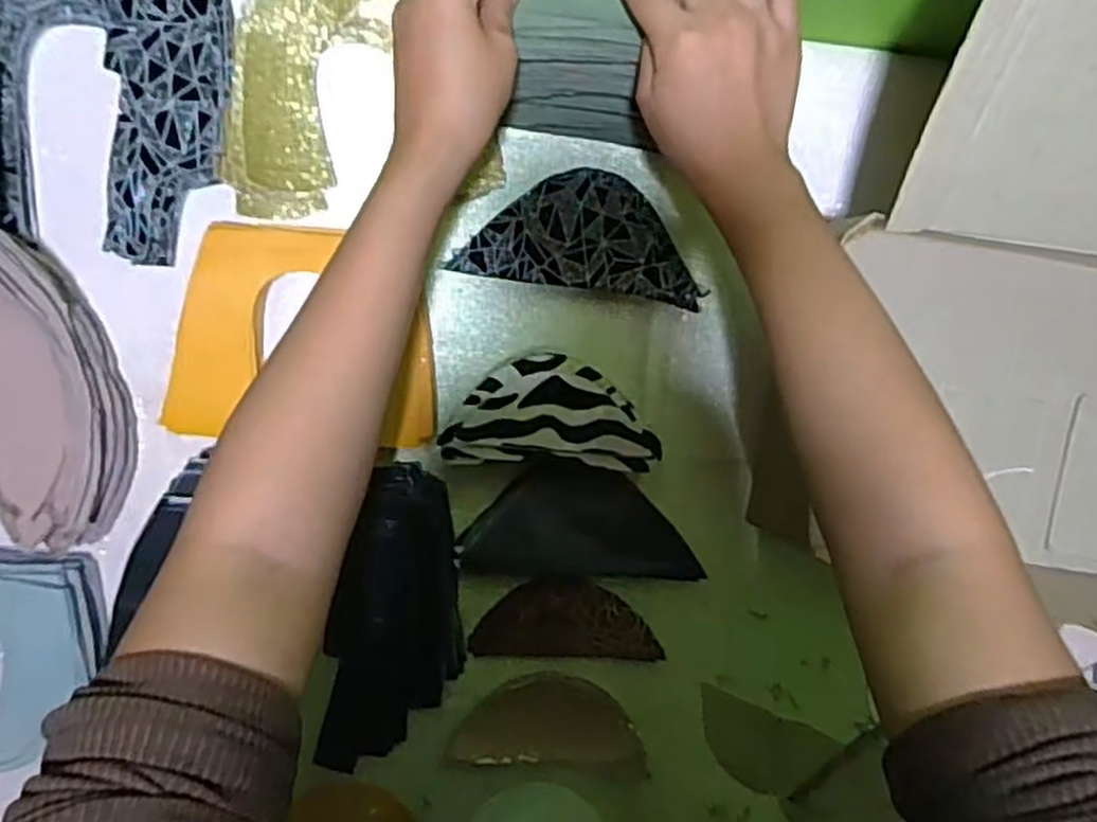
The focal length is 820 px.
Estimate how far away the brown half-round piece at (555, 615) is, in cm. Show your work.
Edges: (467, 643), (663, 648)
Physical size ≈ 12.6 cm
Size in pixels = sqrt((663 - 467)^2 + (648 - 643)^2) = 196 px
Distance = focal length * physical size / size in pixels = 820 * 12.6 / 196 = 52.7 cm
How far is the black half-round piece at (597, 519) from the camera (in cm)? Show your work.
Edges: (457, 557), (700, 563)
Physical size ≈ 15.0 cm
Size in pixels = sqrt((700 - 457)^2 + (563 - 557)^2) = 243 px
Distance = focal length * physical size / size in pixels = 820 * 15.0 / 243 = 50.6 cm
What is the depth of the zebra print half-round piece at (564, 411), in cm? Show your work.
Edges: (436, 439), (663, 451)
Physical size ≈ 12.7 cm
Size in pixels = sqrt((663 - 436)^2 + (451 - 439)^2) = 227 px
Distance = focal length * physical size / size in pixels = 820 * 12.7 / 227 = 45.9 cm
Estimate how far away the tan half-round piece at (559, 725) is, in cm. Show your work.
Edges: (447, 745), (646, 760)
Physical size ≈ 12.9 cm
Size in pixels = sqrt((646 - 447)^2 + (760 - 745)^2) = 200 px
Distance = focal length * physical size / size in pixels = 820 * 12.9 / 200 = 52.9 cm
